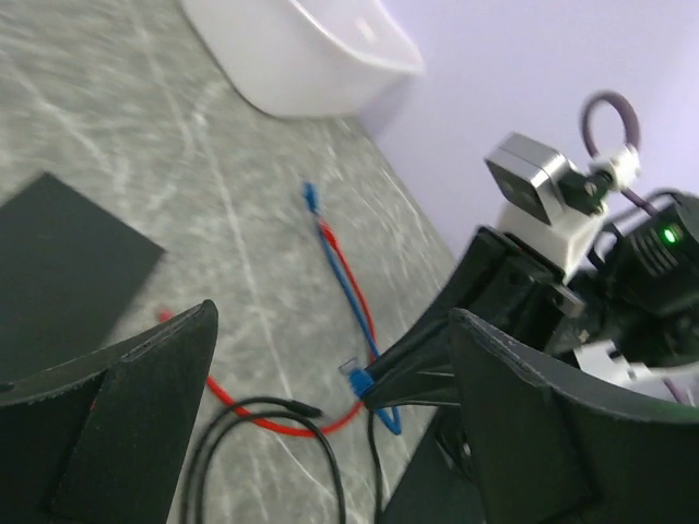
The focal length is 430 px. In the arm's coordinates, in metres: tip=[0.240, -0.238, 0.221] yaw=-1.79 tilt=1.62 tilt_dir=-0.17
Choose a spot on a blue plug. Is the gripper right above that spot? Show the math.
Blue plug: pixel (358, 378)
Going straight down, the gripper lands at: (118, 463)
Offset right in the image ≈ 0.081 m
Offset up in the image ≈ 0.036 m
Image right, in the arm's axes = (cos(yaw), sin(yaw)) = (cos(-1.79), sin(-1.79)) = (-0.217, -0.976)
Image up, in the arm's axes = (-sin(yaw), cos(yaw)) = (0.976, -0.217)
Move = offset right × image right + offset up × image up = 0.081 × (-0.217, -0.976) + 0.036 × (0.976, -0.217) = (0.018, -0.087) m
New position = tip + move = (0.240, -0.238) + (0.018, -0.087) = (0.258, -0.325) m
Length of the move = √(0.018² + (-0.087)²) = 0.089 m
Lined up (within 0.02 m)? 0.089 ≥ 0.02, so no
